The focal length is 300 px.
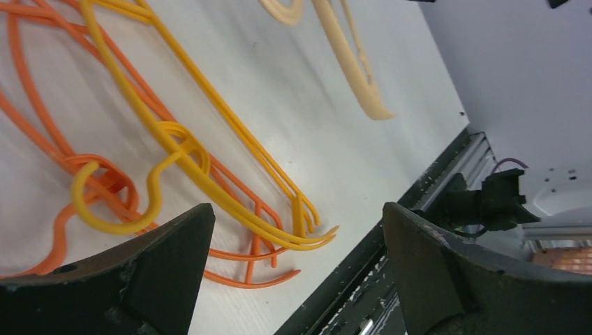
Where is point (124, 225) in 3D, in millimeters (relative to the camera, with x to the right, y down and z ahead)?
(-123, 40, 209)

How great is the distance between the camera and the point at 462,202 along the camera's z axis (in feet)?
1.77

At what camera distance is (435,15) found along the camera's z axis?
0.73m

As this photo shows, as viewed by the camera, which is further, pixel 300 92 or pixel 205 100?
pixel 300 92

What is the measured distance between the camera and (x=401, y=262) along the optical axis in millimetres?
120

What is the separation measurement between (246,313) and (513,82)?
74.3 cm

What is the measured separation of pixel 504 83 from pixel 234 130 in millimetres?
670

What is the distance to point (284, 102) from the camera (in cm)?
40.0

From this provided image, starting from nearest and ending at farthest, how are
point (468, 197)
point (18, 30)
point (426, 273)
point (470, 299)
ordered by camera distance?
point (470, 299) → point (426, 273) → point (18, 30) → point (468, 197)

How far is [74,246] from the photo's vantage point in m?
0.24

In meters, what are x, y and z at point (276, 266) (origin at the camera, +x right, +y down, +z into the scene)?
(-0.028, 0.113, 0.346)

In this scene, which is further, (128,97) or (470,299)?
(128,97)

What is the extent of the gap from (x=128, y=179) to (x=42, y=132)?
76 millimetres

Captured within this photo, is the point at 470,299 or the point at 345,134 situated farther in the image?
the point at 345,134

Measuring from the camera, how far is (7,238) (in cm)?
21.9

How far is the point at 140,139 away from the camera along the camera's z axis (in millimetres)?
286

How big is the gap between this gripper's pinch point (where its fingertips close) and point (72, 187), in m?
0.16

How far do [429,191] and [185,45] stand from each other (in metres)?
0.48

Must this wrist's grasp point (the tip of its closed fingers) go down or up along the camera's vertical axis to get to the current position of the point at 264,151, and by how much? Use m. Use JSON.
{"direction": "up", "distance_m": 0.038}

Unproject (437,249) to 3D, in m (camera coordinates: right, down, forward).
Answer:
(0.040, 0.024, 0.088)

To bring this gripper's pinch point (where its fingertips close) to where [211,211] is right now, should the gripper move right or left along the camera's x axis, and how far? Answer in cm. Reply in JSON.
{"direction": "left", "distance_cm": 4.2}

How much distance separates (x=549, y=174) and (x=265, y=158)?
0.41 metres

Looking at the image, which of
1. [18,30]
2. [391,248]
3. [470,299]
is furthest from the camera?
[18,30]

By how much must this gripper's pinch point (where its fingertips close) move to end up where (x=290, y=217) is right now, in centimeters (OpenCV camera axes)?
(-1.0, 4.2, 22.2)

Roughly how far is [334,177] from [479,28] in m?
0.55

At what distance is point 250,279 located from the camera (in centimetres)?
31.1

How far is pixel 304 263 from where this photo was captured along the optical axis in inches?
14.56
